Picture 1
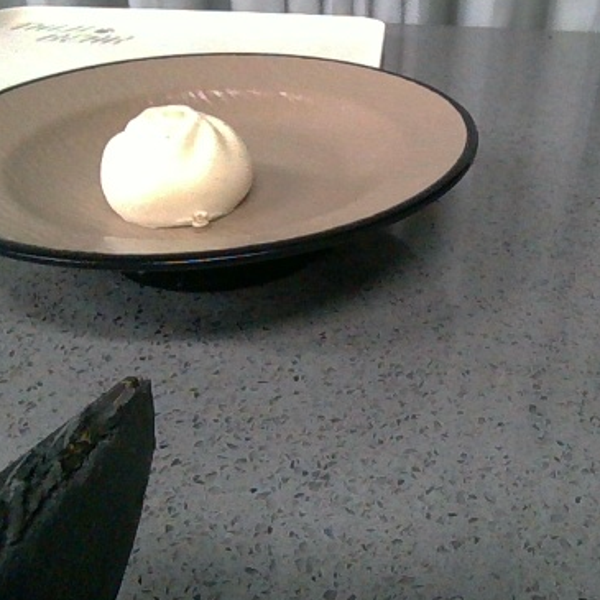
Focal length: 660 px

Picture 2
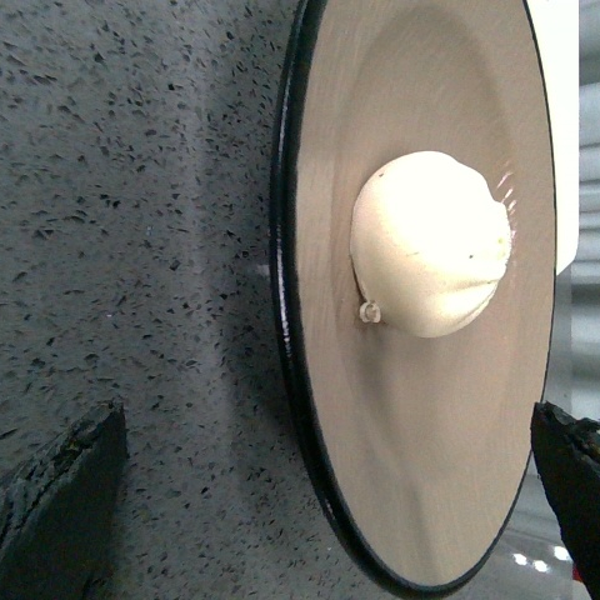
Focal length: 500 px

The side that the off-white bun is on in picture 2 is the right.
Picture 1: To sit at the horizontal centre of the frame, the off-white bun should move right.
